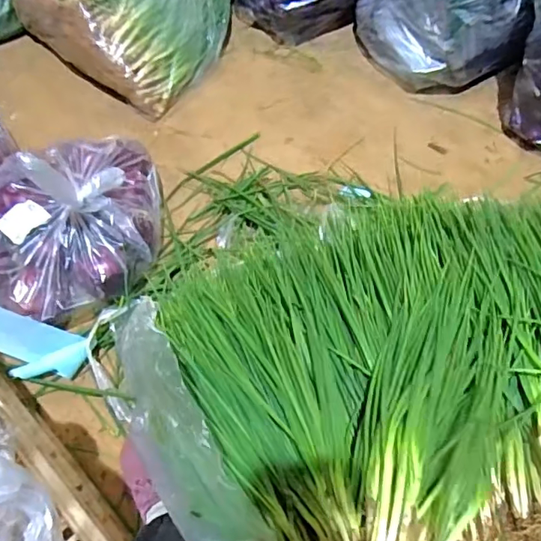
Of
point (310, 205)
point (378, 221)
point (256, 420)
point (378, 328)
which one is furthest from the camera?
point (310, 205)

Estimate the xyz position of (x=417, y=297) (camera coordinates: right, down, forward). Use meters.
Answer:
(0.194, 0.037, 0.672)

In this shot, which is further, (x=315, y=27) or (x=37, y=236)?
(x=315, y=27)

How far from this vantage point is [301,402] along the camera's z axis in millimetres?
595

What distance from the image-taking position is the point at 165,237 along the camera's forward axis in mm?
979

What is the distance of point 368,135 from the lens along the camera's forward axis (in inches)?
45.09

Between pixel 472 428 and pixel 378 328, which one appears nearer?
pixel 472 428

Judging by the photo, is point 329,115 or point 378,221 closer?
point 378,221

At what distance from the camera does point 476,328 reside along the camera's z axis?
2.144 ft

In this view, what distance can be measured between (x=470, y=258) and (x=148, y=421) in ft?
1.63

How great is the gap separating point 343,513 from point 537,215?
54.6cm

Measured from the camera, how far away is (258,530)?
20.45 inches

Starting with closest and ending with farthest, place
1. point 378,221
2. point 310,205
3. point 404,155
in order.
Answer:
point 378,221 < point 310,205 < point 404,155

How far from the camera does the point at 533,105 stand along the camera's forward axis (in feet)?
3.49

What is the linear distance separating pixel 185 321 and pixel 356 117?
2.325 feet

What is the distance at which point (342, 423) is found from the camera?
58.9 cm

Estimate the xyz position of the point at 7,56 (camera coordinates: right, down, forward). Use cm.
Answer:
(-60.4, -48.4, 126.7)

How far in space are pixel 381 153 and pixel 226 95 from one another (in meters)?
0.36

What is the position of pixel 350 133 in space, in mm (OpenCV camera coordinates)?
(175, -290, 1150)

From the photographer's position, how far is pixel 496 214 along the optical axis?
78.0cm

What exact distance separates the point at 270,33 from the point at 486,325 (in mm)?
972

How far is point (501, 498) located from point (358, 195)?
620 millimetres

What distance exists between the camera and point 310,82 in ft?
4.05
